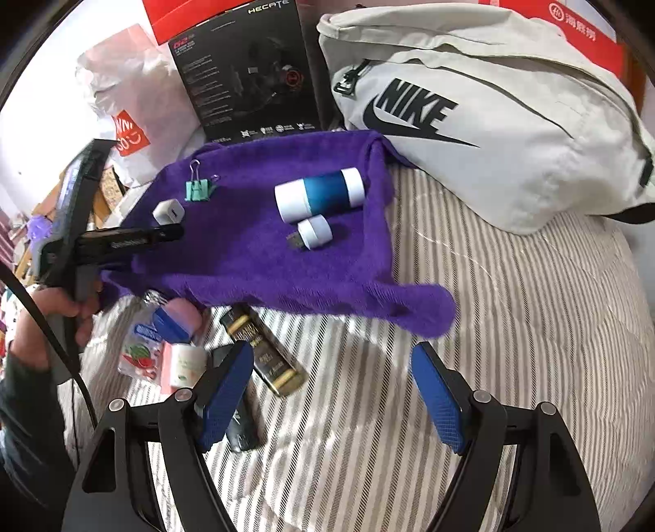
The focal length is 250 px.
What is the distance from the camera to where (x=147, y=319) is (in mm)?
168

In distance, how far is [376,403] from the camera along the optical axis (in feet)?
0.467

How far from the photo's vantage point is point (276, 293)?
0.155m

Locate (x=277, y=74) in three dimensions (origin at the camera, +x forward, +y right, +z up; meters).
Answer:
(0.253, -0.075, 0.276)

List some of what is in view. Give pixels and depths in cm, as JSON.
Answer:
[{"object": "striped bedsheet", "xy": [512, 327], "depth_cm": 15.0}, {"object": "dark gold-lettered tube", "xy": [266, 352], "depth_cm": 16.2}, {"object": "blue-and-white bottle", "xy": [319, 194], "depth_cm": 20.2}, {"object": "grey nike bag", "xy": [491, 123], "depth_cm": 13.6}, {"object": "small white usb adapter", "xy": [313, 233], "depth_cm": 19.2}]

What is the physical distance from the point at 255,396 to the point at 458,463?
0.466 feet

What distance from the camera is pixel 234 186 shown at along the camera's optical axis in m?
0.280

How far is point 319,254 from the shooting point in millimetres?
204

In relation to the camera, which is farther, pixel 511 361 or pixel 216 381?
pixel 511 361

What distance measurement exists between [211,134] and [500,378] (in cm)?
50.1

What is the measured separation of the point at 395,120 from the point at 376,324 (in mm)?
199

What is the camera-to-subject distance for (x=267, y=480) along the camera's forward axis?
0.121 metres

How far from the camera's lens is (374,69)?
0.698ft

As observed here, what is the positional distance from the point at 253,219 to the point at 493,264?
0.751ft

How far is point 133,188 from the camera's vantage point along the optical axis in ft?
1.256

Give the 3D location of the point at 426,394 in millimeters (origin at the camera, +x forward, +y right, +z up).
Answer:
(91, 39, -48)

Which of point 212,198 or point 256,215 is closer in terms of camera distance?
point 256,215

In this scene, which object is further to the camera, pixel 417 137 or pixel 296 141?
pixel 296 141
